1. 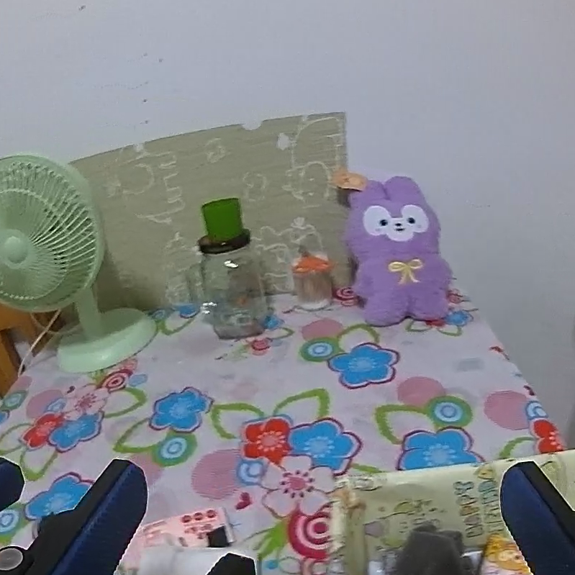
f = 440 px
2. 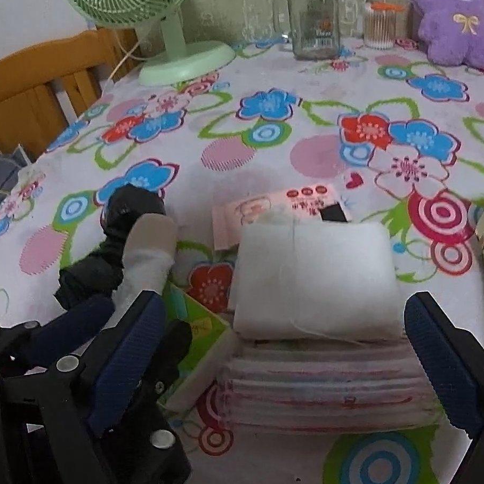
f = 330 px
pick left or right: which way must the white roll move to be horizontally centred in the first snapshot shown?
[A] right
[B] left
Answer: A
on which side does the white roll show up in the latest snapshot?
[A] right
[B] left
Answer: A
